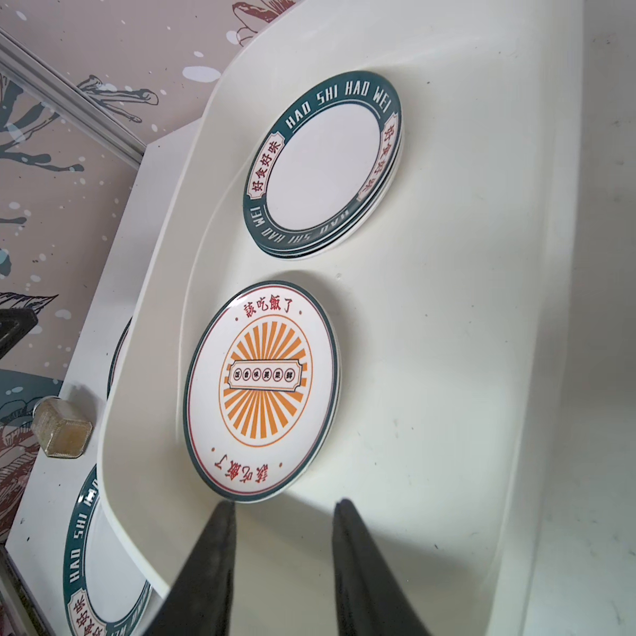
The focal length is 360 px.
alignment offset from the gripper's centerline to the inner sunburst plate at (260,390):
left 22mm, down 114mm
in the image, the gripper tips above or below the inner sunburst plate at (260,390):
below
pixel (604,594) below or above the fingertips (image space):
below
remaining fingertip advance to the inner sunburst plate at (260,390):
198mm
